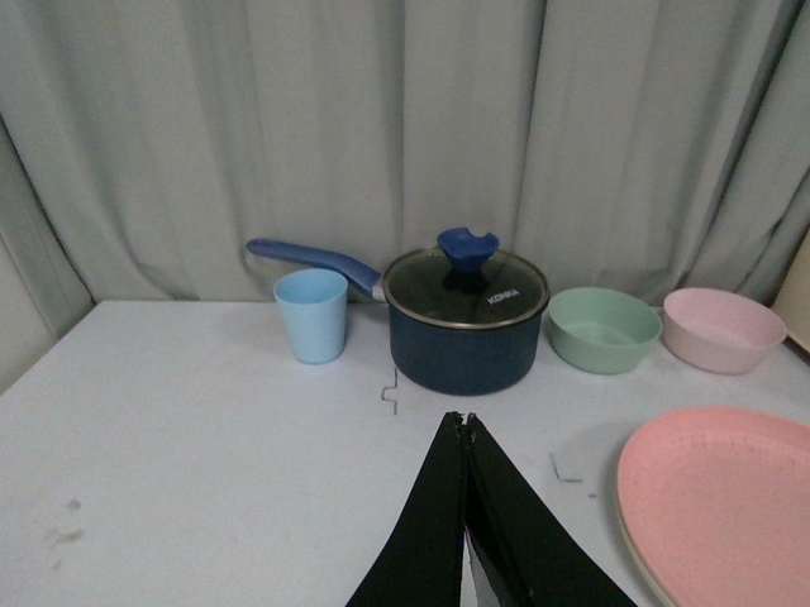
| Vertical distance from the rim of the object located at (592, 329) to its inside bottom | 42 millimeters |
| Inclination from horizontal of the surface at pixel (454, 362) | 83 deg |
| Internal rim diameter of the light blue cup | 65 millimeters |
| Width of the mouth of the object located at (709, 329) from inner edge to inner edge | 105 millimeters |
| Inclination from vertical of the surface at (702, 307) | 26 deg |
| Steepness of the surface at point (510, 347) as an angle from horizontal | 86 deg |
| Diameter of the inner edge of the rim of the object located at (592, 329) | 107 millimeters |
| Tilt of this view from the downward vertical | 58 deg |
